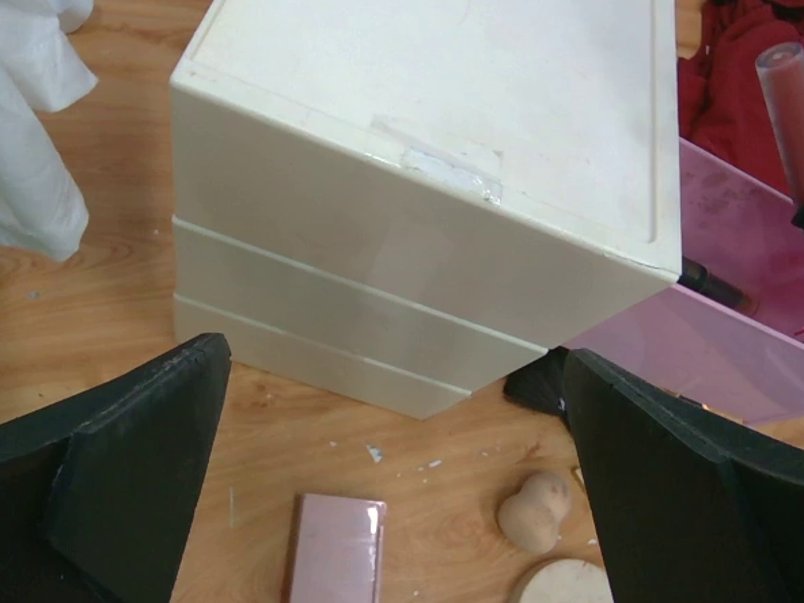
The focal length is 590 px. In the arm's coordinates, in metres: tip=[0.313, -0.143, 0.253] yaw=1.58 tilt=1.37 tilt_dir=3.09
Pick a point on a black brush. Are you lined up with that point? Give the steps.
Black brush: pixel (533, 389)
Spot straight below the gripper: (275, 491)
Gap right in the image ≈ 0.175 m
Gap up in the image ≈ 0.081 m
Image right, in the arm's axes = (cos(yaw), sin(yaw)) = (cos(1.58), sin(1.58)) = (-0.009, 1.000)
Image up, in the arm's axes = (-sin(yaw), cos(yaw)) = (-1.000, -0.009)
Move = gap right × image right + gap up × image up = 0.175 × (-0.009, 1.000) + 0.081 × (-1.000, -0.009) = (-0.083, 0.174) m
Goal = tip + move = (0.313, -0.143) + (-0.083, 0.174) = (0.230, 0.031) m
Length of the move = √((-0.083)² + 0.174²) = 0.193 m
Lined up (within 0.02 m)? 0.193 ≥ 0.02, so no
